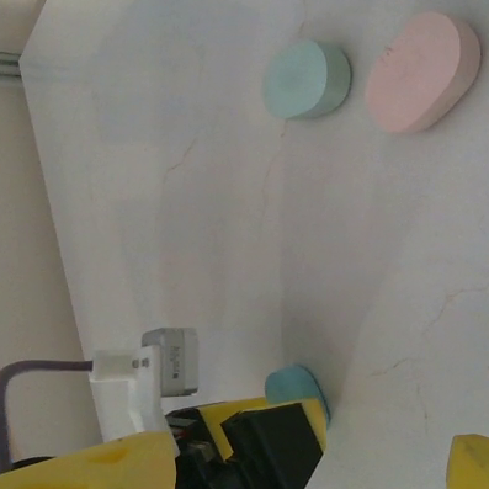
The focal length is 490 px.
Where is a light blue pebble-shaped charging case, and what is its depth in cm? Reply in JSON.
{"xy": [308, 78], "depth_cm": 27.6}
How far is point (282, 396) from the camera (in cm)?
35.4
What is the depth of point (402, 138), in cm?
26.7
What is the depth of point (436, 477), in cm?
29.1
